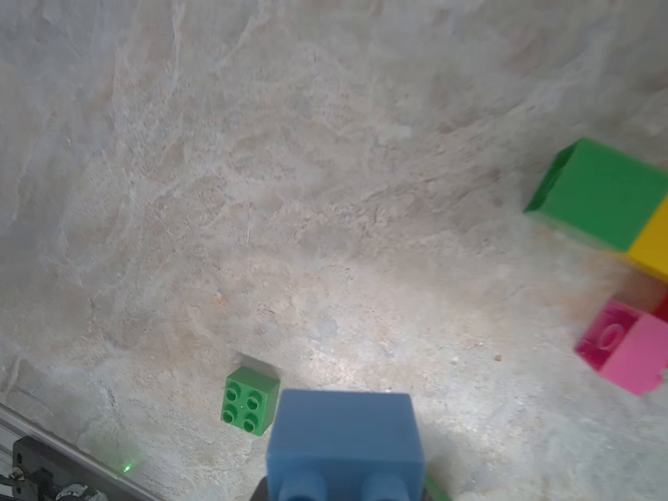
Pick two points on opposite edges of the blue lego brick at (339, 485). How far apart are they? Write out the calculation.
Real size ≈ 3.3 cm
Edge pixels: (268, 485), (423, 485)
Size in pixels = 423 − 268 = 155 px
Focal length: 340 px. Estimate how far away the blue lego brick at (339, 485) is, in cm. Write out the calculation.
Distance from the camera = focal length × real size / size in pixels = 340 × 3.3 / 155 = 7.2 cm
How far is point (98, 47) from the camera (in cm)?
24.1
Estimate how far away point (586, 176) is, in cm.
14.5
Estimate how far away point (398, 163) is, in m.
0.196
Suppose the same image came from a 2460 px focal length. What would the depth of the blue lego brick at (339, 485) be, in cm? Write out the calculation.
Distance from the camera = focal length × real size / size in pixels = 2460 × 3.3 / 155 = 52.4 cm
